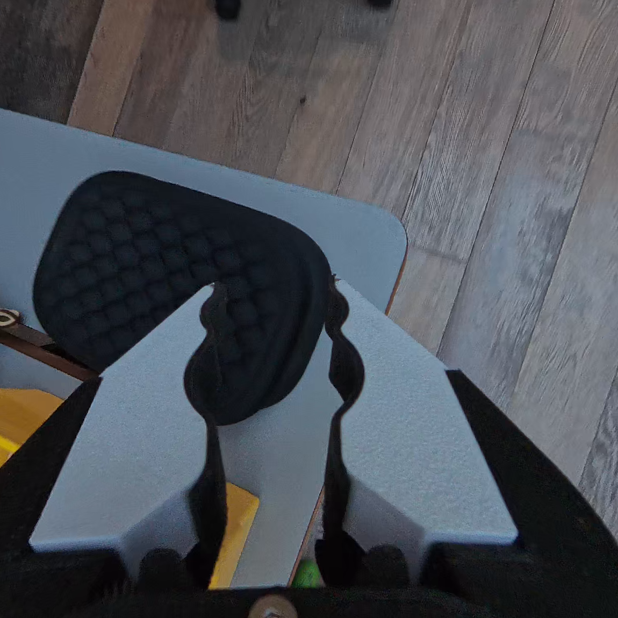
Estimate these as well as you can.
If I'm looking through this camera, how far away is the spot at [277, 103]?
Around 110.5 cm

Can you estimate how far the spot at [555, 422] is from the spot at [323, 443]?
Around 82.1 cm

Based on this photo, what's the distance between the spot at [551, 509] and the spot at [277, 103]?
Around 117.7 cm

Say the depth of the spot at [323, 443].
Around 26.7 cm

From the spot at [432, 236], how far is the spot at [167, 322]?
Around 95.3 cm

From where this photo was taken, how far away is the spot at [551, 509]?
Around 6.8 cm

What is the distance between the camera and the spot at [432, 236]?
Around 99.7 cm

